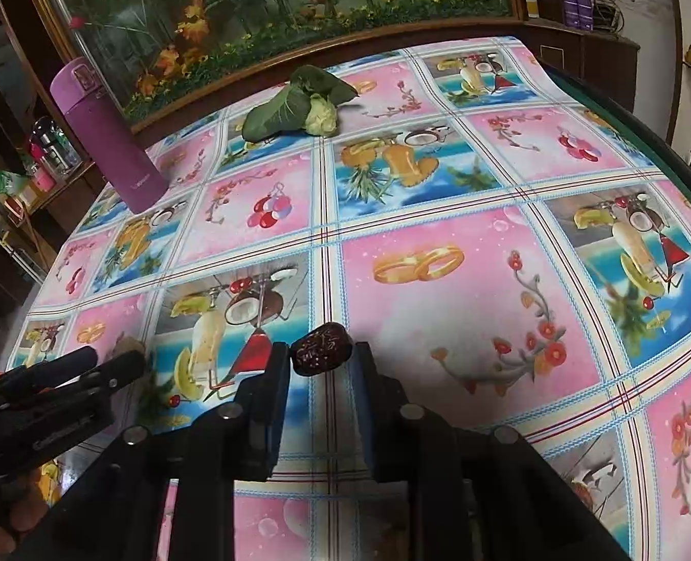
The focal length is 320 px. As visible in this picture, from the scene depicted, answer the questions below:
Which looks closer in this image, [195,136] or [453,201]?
[453,201]

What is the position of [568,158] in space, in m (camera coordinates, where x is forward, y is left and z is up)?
(0.202, -0.192, 0.100)

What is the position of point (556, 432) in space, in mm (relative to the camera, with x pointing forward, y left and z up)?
(102, -93, -66)

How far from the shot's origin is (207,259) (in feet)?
0.76

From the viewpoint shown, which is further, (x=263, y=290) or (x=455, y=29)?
(x=455, y=29)

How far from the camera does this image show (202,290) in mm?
211

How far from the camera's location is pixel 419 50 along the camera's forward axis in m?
0.35

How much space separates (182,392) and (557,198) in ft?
0.91

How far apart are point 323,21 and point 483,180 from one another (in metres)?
1.09

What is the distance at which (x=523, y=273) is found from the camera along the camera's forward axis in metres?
0.15

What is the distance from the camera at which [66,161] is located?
1074 mm

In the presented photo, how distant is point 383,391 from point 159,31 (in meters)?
1.39

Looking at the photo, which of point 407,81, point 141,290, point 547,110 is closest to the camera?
point 141,290

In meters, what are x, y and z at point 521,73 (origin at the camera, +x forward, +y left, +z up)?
(0.304, -0.243, 0.270)

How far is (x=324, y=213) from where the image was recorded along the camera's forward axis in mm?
228

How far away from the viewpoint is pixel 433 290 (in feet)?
0.54

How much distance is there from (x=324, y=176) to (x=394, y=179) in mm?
63

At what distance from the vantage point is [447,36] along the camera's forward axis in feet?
2.71

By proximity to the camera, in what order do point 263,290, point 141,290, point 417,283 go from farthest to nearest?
point 141,290 → point 263,290 → point 417,283

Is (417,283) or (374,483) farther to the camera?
(417,283)

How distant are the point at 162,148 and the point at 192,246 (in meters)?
0.32

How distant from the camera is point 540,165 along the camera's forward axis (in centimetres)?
20.5

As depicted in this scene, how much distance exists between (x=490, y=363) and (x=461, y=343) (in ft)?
0.06
